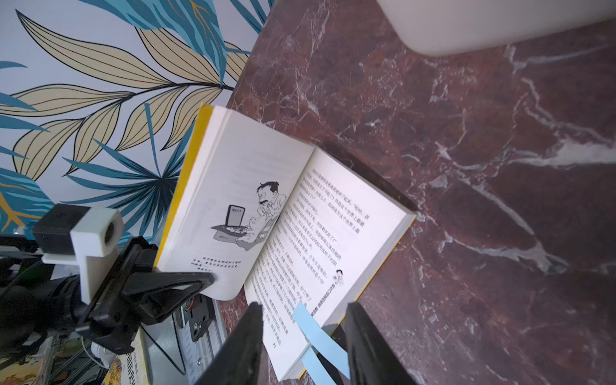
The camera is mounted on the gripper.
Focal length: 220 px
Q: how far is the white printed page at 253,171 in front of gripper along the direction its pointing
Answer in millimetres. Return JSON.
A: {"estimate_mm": 130}
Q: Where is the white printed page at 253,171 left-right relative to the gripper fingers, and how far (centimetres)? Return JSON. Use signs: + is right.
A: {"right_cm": -4.9}
